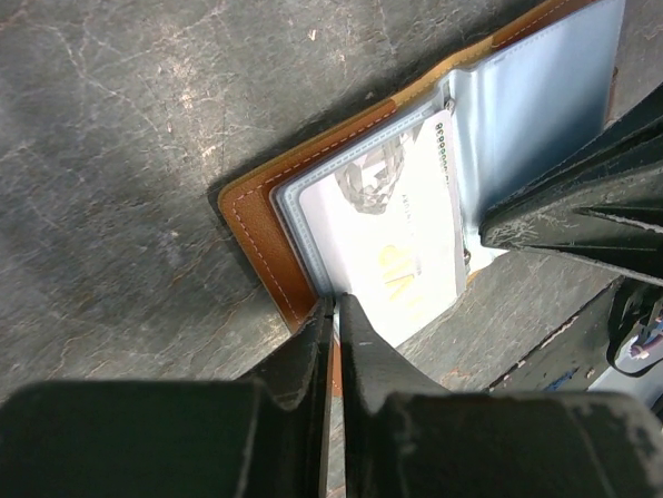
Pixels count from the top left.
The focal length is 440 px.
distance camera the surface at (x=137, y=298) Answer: 11.7 centimetres
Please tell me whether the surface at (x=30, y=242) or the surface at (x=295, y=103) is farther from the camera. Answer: the surface at (x=295, y=103)
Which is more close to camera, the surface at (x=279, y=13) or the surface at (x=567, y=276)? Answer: the surface at (x=279, y=13)
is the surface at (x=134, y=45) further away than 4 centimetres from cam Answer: yep
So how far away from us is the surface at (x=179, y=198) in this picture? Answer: 11.2 centimetres
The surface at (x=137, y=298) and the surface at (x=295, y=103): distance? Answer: 6.7 centimetres
